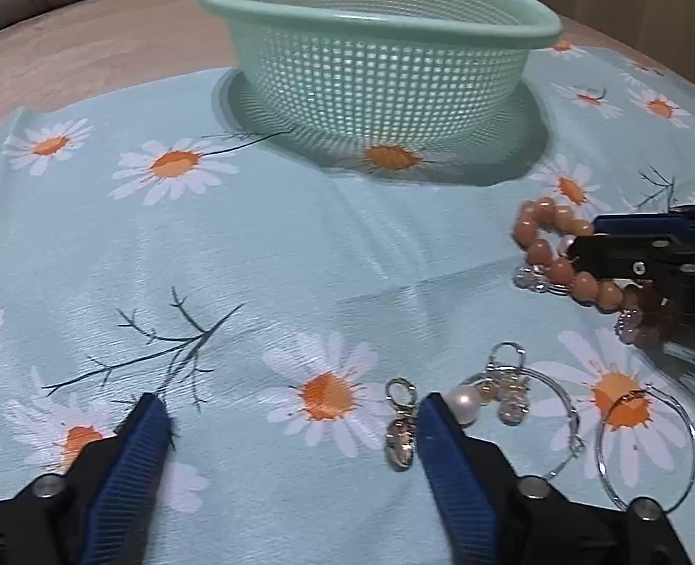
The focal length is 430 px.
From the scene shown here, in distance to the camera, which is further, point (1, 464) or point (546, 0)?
point (546, 0)

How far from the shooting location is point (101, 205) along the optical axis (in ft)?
0.55

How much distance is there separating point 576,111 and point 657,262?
183mm

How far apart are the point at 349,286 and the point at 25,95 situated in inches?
13.64

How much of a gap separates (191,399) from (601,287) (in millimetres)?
154

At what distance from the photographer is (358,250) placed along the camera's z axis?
6.30 inches

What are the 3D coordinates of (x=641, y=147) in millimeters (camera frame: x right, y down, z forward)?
(216, -96, 249)

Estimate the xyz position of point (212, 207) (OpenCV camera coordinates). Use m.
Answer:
(-0.055, -0.031, 0.169)

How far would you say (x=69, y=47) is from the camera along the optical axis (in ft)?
1.25

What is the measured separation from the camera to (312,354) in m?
0.13

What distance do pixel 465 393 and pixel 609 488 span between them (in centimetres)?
5.7

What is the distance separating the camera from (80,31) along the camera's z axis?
0.44 m

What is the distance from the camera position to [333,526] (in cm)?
9.4

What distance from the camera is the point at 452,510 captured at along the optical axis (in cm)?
8.8

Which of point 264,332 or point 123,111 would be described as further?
point 123,111

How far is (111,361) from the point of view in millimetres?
120

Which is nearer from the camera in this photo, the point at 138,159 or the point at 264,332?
the point at 264,332

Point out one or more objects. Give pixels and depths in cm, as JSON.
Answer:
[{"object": "pearl cluster charm", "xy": [497, 389], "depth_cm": 12.5}, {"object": "small gold clasp charm", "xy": [400, 431], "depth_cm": 11.3}]
